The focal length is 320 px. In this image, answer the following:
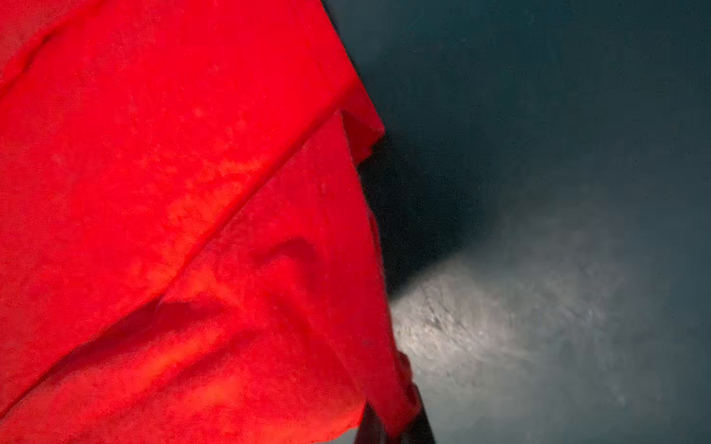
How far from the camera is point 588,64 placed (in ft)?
0.39

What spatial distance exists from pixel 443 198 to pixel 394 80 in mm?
54

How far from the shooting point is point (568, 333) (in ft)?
0.44

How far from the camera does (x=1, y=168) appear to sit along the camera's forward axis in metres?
0.24

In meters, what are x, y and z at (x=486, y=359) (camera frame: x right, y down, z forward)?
(0.063, 0.061, 0.149)

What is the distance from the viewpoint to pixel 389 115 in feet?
0.48

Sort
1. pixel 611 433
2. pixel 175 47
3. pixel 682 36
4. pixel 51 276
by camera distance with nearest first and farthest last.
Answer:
pixel 682 36
pixel 611 433
pixel 175 47
pixel 51 276

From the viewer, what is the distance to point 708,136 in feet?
0.36

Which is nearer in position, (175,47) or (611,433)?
(611,433)

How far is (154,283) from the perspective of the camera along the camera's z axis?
203mm

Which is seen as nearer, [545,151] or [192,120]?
[545,151]

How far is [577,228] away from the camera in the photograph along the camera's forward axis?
12.8 centimetres

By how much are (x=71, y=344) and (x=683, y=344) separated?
0.35 metres

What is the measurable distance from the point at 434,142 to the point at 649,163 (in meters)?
0.08

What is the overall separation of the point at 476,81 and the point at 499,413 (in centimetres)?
14.4

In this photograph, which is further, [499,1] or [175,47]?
[175,47]

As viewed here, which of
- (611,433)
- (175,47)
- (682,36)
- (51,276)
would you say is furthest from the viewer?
(51,276)

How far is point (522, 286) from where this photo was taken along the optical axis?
139mm

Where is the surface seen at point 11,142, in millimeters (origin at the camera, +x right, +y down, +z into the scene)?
(-225, -48, 230)

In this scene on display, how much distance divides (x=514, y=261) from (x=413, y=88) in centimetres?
8.4

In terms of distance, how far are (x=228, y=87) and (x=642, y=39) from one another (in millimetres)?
177

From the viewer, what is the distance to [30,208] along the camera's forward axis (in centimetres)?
23.3

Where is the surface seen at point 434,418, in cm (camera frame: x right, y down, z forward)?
(4.1, 9.5, 16.3)
